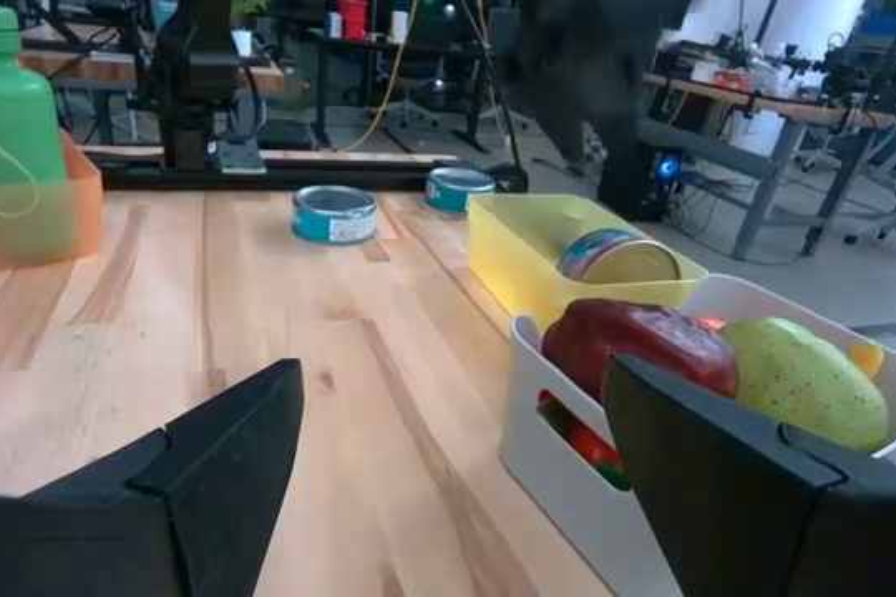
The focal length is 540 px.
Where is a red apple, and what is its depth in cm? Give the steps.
Position in the image: (641, 339)
Edge pixels: (541, 349), (732, 349)
Size in pixels = 732 − 541 = 191 px
Physical size ≈ 7.9 cm
Depth = focal length × physical size ÷ size in pixels = 540 × 7.9 ÷ 191 = 22.3 cm
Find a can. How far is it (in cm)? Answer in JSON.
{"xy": [616, 256], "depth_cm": 38.3}
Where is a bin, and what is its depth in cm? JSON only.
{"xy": [541, 417], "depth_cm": 25.6}
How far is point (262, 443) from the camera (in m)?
0.085
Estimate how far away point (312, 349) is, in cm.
37.3
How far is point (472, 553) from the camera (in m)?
0.247
